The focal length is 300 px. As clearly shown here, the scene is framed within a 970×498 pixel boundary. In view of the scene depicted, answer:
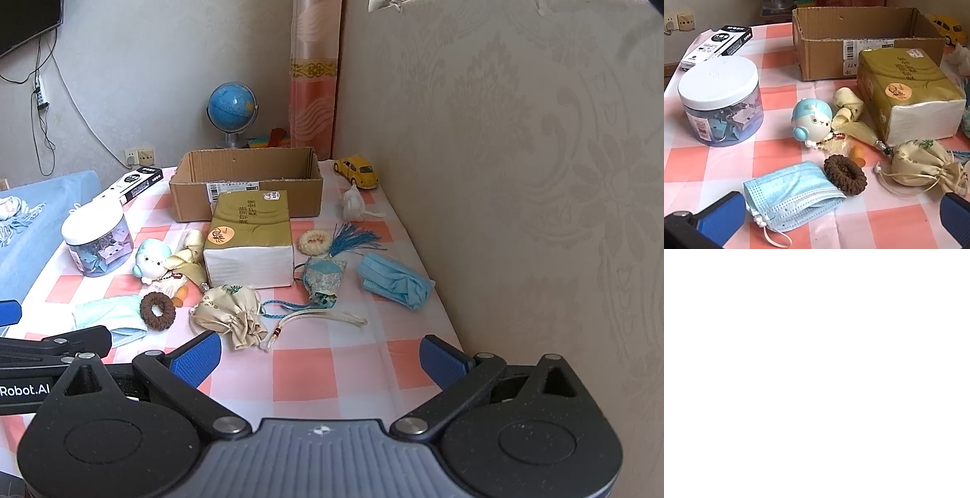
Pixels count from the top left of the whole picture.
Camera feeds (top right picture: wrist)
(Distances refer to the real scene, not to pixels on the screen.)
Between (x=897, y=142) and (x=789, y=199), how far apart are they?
14.8 centimetres

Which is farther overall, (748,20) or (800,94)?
(748,20)

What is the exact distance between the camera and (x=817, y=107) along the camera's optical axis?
0.32 m

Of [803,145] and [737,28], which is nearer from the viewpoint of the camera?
[803,145]

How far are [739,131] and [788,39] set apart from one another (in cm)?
27.3

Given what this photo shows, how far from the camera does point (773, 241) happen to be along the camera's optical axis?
24.5 centimetres

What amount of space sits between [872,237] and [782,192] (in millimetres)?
89

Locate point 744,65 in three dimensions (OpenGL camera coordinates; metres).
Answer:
(-0.089, 0.071, -0.352)

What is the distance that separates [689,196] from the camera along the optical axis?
0.955 feet

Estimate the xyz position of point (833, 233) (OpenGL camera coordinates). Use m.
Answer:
(0.014, -0.097, -0.254)

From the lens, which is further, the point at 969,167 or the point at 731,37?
the point at 731,37

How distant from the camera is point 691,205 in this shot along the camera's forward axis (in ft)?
0.93

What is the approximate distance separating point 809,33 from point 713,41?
0.596 ft

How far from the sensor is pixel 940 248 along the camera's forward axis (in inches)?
9.20

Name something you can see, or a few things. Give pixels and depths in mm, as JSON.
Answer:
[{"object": "checked pink-and-white tablecloth", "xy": [887, 235], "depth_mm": 249}, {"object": "flat pale-blue face mask", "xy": [791, 196], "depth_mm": 250}]

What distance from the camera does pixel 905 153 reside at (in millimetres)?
292

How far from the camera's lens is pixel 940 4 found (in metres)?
0.65

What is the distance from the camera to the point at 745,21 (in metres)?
1.38
